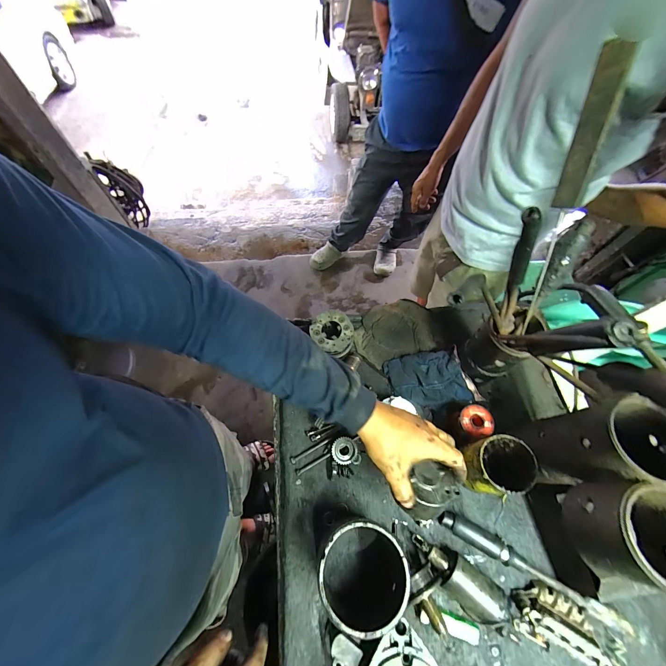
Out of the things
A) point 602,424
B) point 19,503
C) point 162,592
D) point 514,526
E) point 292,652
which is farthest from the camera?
point 514,526

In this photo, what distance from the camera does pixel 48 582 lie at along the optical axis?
17.9 cm

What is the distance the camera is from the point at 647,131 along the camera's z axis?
0.443 metres

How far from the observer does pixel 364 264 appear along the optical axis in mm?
1733

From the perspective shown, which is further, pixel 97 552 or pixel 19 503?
pixel 97 552

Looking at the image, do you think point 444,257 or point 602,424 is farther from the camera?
point 444,257

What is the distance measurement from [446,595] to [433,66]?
120.4 centimetres

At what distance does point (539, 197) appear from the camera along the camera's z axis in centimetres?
54.8

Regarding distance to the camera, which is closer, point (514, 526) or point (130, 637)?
point (130, 637)

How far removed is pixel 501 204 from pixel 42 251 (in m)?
0.701

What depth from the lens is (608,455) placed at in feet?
1.046

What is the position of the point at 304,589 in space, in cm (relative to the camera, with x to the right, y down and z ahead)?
(-4.1, 36.9, 42.7)

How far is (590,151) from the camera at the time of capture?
0.317 metres

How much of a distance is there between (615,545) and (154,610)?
1.393ft

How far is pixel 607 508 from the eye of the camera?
298 mm

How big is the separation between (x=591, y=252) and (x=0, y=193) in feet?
7.214

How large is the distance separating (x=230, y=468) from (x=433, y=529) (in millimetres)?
353

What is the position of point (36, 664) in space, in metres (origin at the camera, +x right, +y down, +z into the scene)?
(-0.169, 0.189, 0.170)

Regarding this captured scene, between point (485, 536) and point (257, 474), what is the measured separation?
94.1cm

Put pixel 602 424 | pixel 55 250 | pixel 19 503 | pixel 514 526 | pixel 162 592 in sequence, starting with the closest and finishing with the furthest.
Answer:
pixel 19 503 < pixel 55 250 < pixel 162 592 < pixel 602 424 < pixel 514 526

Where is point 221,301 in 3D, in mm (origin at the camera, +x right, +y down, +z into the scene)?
(-120, -34, 319)

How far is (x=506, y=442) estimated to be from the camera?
44.2 cm

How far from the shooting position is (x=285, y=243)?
2.083 m
